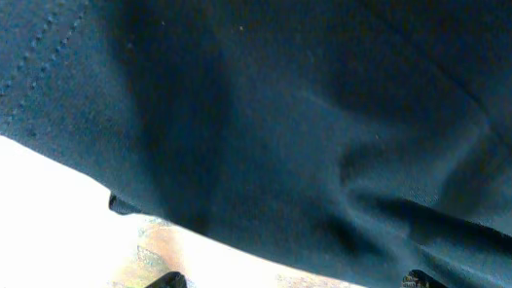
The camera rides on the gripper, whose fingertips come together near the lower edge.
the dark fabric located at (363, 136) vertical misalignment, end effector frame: 0.037 metres up
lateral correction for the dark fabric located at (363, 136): 0.024 metres right
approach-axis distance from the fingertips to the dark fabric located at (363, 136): 0.030 metres
